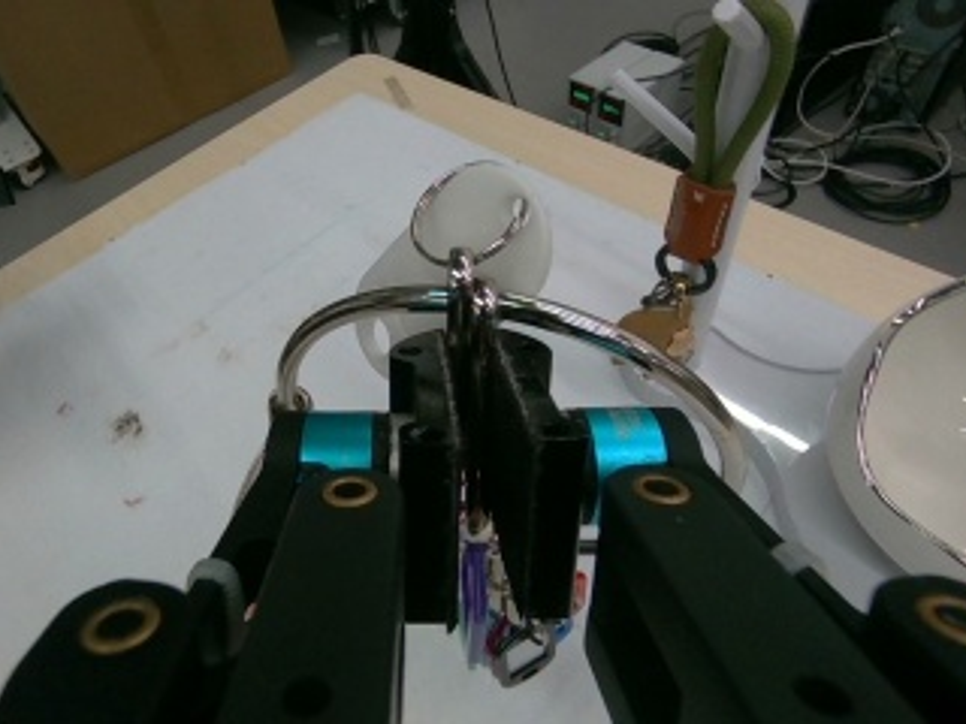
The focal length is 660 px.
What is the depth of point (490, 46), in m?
1.987
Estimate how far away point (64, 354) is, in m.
0.449
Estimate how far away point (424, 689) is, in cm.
28.3
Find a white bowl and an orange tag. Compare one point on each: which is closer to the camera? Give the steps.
White bowl: pixel (931, 417), depth: about 28.4 cm
Orange tag: pixel (698, 203), depth: about 25.4 cm
Compare the depths: 25.4 < 28.4
Answer: orange tag
